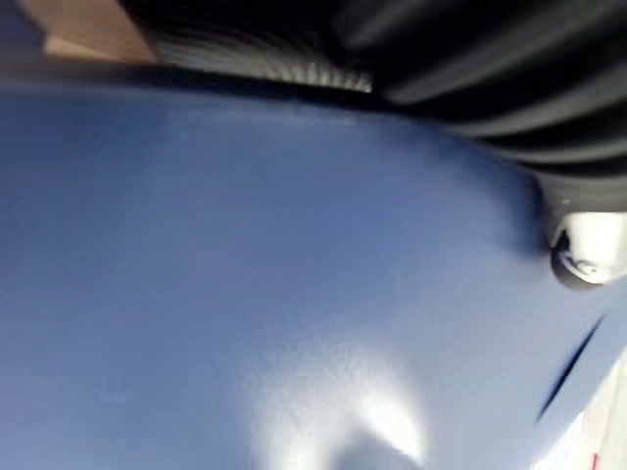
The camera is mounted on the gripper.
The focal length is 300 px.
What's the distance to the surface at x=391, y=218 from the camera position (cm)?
approximately 7.9 centimeters
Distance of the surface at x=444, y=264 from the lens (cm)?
approximately 9.4 centimeters
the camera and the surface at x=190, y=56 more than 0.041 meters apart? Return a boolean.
true
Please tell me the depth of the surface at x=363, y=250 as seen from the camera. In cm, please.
approximately 7.9 centimeters
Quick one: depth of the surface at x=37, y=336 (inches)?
approximately 2.4 inches
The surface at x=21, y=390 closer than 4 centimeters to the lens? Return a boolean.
false
